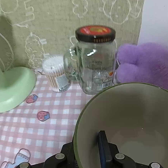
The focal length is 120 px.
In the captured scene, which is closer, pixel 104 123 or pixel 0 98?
pixel 104 123

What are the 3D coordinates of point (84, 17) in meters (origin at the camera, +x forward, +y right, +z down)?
(0.251, -0.001, -0.161)

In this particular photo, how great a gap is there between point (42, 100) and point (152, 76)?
0.258m

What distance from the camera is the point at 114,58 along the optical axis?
22.1cm

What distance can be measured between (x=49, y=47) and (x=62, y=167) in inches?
12.23

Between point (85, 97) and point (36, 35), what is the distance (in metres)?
0.218

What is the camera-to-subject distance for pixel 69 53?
22.6 centimetres

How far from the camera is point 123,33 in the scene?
0.266 metres

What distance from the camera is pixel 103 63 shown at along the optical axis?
217 millimetres

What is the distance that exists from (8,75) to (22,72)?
0.055m

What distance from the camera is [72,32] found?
0.283 m

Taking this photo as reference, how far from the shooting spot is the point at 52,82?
0.265 meters

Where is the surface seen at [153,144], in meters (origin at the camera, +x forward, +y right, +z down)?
(0.118, 0.090, 0.074)

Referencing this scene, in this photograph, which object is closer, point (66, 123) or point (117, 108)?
point (117, 108)

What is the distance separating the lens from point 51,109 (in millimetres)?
246

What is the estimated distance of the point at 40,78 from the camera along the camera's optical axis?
327 mm

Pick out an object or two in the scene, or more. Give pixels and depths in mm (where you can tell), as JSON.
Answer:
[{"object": "pale bowl", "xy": [135, 114], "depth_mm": 133}, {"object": "cotton-swab tub", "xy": [55, 73], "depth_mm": 243}, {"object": "pink checked tablecloth", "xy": [14, 134], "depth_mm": 205}, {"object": "glass jar", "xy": [97, 63]}]

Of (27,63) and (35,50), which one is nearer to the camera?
(35,50)
